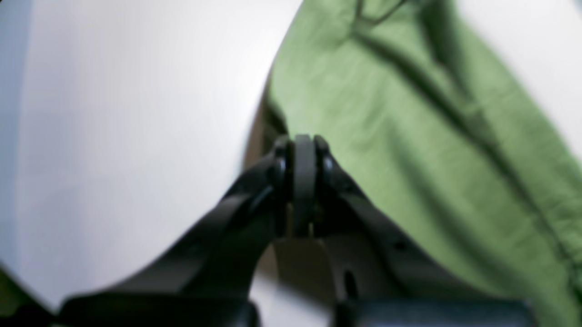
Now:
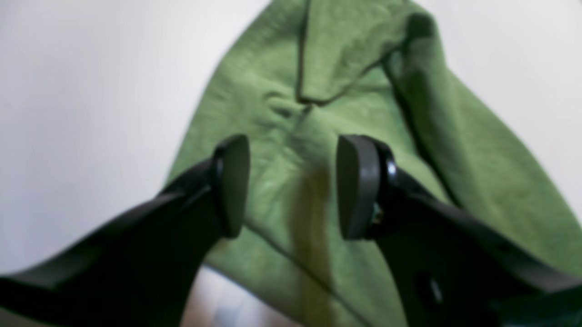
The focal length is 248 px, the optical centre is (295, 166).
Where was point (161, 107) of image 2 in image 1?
[263, 24]
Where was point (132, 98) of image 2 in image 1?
[246, 17]
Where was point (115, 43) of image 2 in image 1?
out of view
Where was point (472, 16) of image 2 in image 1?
out of view
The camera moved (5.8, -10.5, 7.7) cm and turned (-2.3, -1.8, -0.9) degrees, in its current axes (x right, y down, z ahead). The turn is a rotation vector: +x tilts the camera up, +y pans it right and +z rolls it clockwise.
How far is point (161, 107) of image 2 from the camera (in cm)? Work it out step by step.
In image 1: (263, 24)
Lens distortion: small
With the camera's turn undone = (263, 24) rotated by (2.3, 1.8, 0.9) degrees = (273, 11)
Disparity in x = 273 - 161 = 112 px
Pixels from centre = 273 - 295 = -22 px
Depth = (focal length * move right - pixels from centre * move ahead) / disparity = (248 * 5.8 - (-22) * 7.7) / 112 = (1438.4 - (-169.4)) / 112 = 1607.8 / 112 = 14.4 cm
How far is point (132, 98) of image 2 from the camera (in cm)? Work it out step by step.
In image 1: (246, 17)
Lens distortion: small
With the camera's turn undone = (246, 17) rotated by (2.3, 1.8, 0.9) degrees = (255, 3)
Disparity in x = 255 - 132 = 123 px
Pixels from centre = 255 - 295 = -40 px
Depth = (focal length * move right - pixels from centre * move ahead) / disparity = (248 * 5.8 - (-40) * 7.7) / 123 = (1438.4 - (-308)) / 123 = 1746.4 / 123 = 14.2 cm
